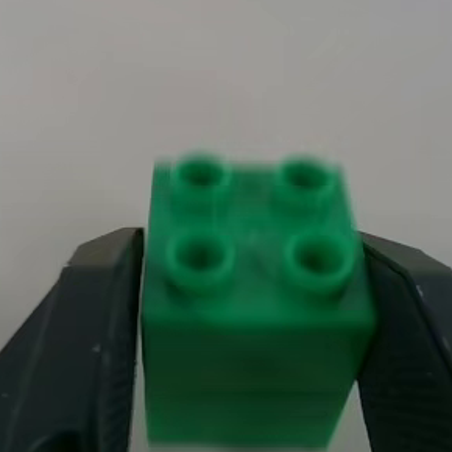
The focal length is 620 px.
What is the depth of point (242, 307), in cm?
8.1
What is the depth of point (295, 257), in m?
0.083
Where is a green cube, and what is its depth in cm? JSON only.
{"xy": [250, 301], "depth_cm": 8.2}
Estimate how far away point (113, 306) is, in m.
0.073
